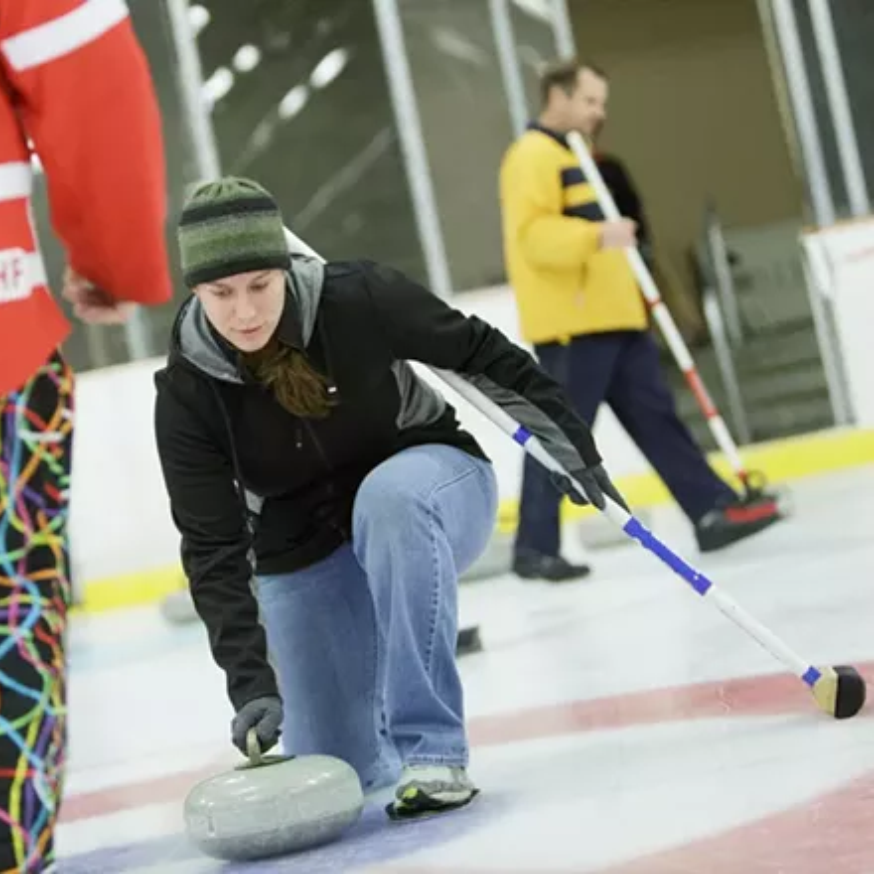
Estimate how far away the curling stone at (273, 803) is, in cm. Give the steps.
Opposite edges: (184, 800), (364, 799)
Physical size ~ 22.3 cm
Apparent size = sqrt((364 - 184)**2 + (800 - 799)**2) = 180 px
Focal length ~ 3660 px
Depth = focal length * physical size / apparent size = 3660 * 22.3 / 180 = 453.4 cm
